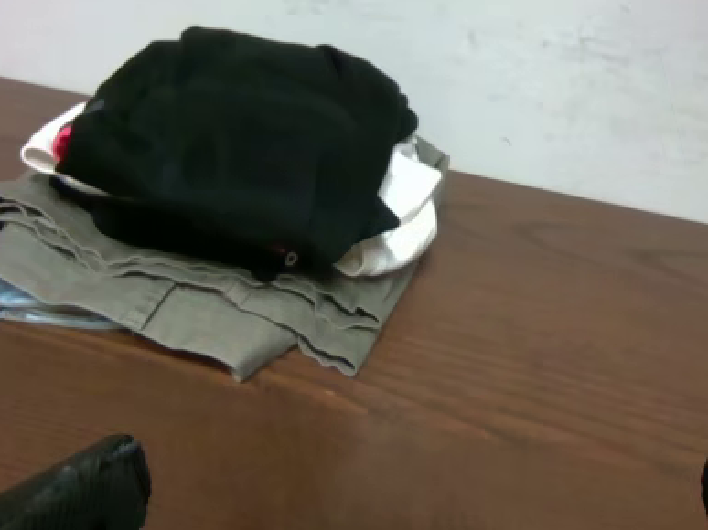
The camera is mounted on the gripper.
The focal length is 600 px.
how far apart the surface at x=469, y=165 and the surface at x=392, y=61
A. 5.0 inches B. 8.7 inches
A

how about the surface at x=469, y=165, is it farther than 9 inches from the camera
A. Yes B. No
A

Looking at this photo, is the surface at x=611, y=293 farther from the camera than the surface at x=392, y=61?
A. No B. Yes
A

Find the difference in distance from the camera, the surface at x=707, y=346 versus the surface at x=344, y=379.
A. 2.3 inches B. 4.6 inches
A

